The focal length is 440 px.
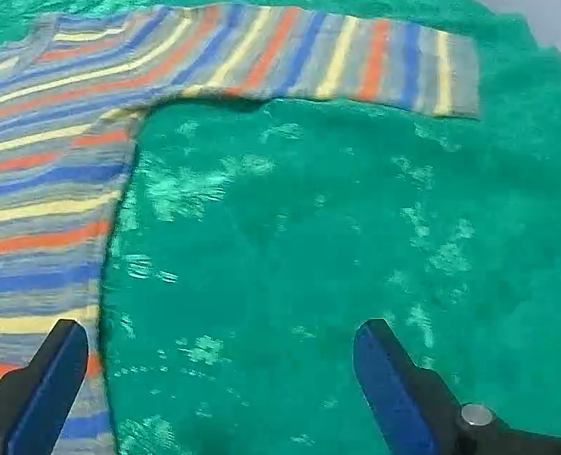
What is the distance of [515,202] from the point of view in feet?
0.707

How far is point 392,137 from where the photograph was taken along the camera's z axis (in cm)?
25.0

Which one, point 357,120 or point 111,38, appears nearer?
point 357,120

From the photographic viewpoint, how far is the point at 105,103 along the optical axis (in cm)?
30.4

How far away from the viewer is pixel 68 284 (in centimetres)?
20.4

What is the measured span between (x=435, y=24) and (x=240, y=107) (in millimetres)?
192

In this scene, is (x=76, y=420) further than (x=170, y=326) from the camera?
No

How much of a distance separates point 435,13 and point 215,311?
0.322 meters

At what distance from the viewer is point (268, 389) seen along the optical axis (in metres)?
0.172

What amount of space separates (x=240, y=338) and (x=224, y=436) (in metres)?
0.044

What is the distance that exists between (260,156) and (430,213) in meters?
0.102

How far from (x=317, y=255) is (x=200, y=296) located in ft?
0.195

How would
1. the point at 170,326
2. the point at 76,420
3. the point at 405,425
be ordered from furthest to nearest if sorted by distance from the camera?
the point at 170,326
the point at 76,420
the point at 405,425

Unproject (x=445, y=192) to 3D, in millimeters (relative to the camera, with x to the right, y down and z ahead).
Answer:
(90, -18, 225)

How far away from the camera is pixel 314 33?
328mm

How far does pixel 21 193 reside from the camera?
0.251m

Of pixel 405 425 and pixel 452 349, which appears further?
pixel 452 349

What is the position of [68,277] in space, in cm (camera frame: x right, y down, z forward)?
(-10.9, 2.7, 20.7)

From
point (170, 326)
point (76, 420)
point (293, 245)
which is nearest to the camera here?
point (76, 420)

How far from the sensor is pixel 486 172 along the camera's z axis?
0.752 feet

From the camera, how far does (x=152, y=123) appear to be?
0.285 m

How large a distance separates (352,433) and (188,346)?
80 mm

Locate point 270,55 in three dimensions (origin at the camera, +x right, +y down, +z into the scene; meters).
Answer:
(-0.005, -0.133, 0.320)
